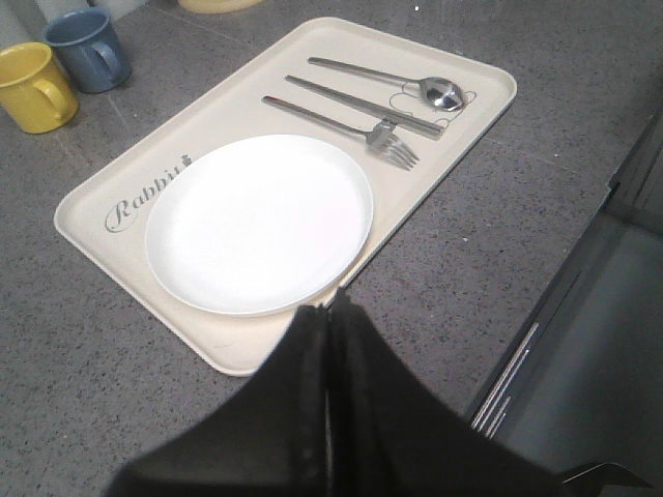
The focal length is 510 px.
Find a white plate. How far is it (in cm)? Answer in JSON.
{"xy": [263, 222], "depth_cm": 41.9}
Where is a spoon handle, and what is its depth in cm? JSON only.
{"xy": [325, 62], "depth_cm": 55.5}
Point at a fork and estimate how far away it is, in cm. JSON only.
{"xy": [383, 142], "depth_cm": 46.3}
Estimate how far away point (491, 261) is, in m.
0.373
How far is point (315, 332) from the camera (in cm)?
10.2
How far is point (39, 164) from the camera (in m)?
0.516
